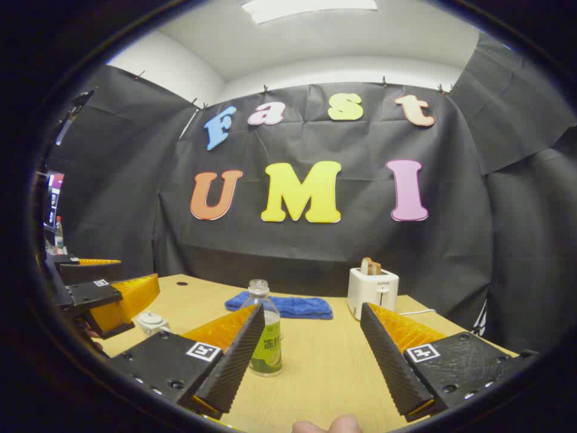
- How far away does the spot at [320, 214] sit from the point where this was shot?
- Roughly 0.796 m from the viewpoint.
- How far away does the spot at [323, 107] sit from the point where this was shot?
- Roughly 0.989 m from the viewpoint.
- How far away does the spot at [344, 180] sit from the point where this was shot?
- Roughly 0.802 m from the viewpoint.
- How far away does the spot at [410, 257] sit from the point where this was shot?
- Roughly 0.642 m from the viewpoint.
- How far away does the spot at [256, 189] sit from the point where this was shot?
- Roughly 0.934 m from the viewpoint.
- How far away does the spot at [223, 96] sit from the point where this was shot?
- Roughly 1.571 m from the viewpoint.
